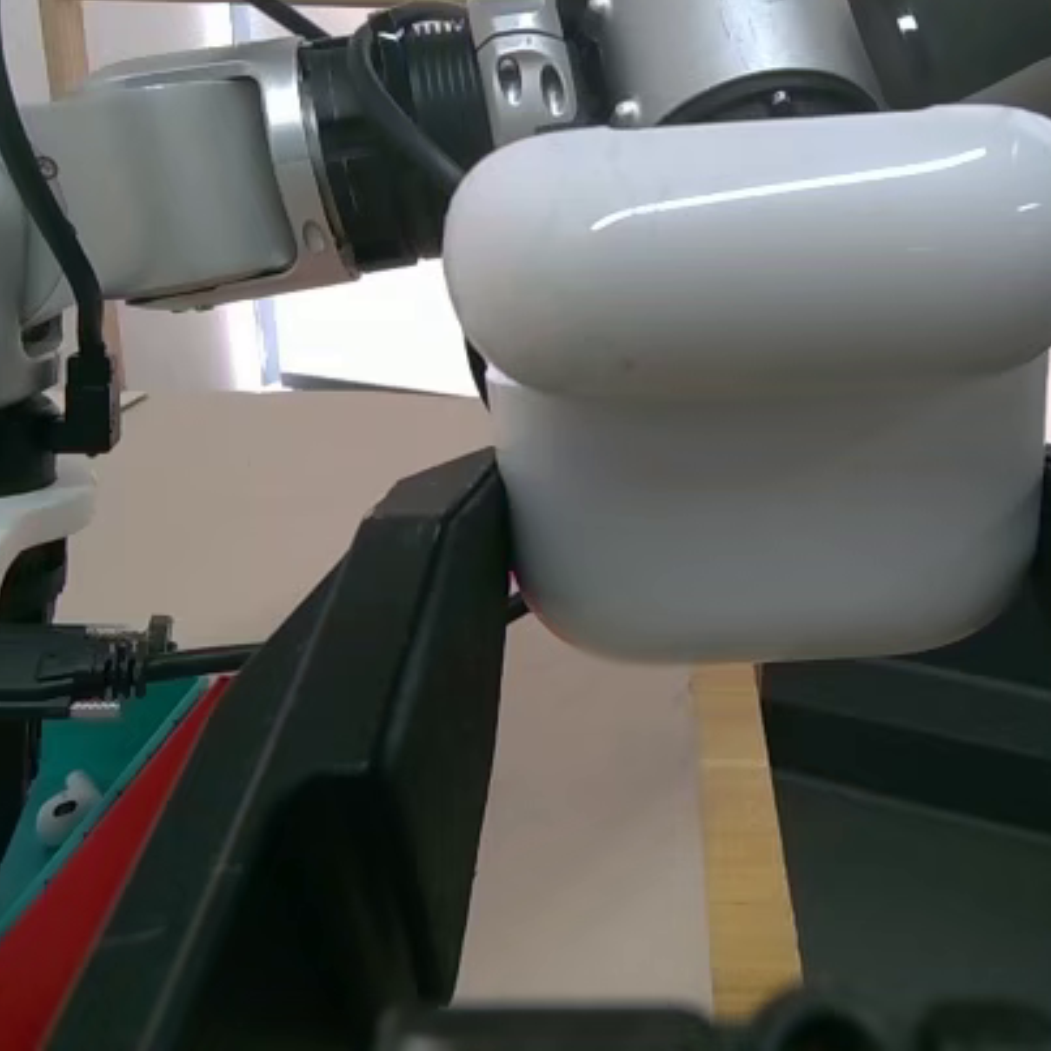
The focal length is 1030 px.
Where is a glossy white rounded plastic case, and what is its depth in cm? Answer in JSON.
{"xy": [762, 335], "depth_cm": 7.7}
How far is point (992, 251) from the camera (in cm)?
7.5
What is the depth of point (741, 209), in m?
0.075
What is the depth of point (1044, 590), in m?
0.099
